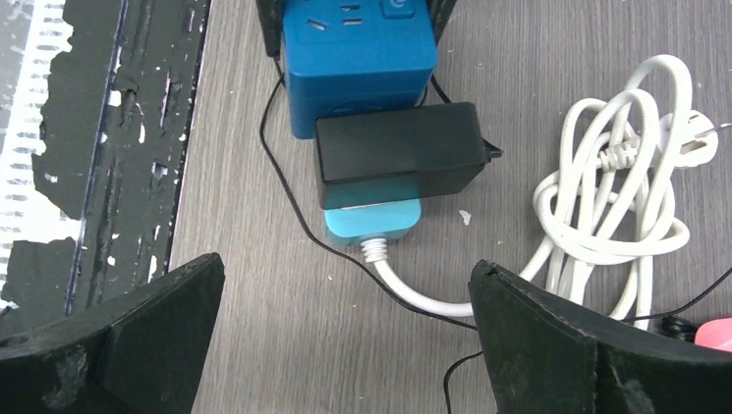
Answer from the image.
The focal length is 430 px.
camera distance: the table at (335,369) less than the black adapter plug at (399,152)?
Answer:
no
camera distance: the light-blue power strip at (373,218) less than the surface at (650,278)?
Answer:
yes
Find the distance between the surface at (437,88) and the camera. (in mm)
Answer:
Depth: 293 millimeters.
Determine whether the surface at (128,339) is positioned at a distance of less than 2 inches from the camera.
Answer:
no
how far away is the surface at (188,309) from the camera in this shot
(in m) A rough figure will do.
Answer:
I'd say 0.12 meters.
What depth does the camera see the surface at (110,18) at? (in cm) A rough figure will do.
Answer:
About 30 centimeters.
